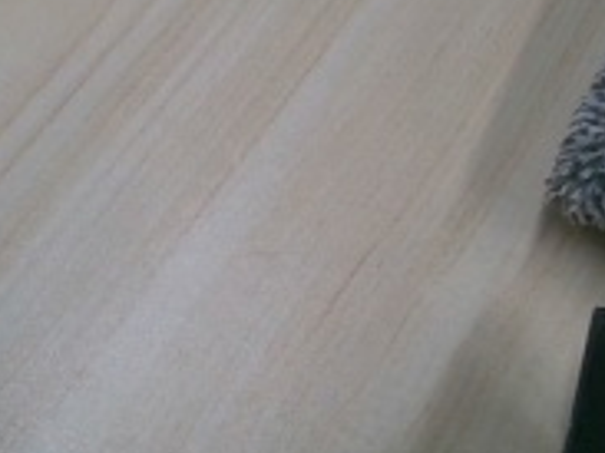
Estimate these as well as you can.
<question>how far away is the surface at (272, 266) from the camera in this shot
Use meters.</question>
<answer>Somewhere near 0.115 m.</answer>
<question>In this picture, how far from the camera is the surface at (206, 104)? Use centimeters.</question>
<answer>Roughly 13.0 cm from the viewpoint.</answer>
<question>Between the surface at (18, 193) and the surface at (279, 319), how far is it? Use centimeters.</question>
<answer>I'd say 4.8 cm.</answer>
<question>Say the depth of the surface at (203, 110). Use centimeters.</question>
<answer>About 12.9 cm from the camera.</answer>
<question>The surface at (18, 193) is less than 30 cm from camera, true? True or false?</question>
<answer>true</answer>
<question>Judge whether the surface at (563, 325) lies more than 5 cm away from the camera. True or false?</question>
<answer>true</answer>
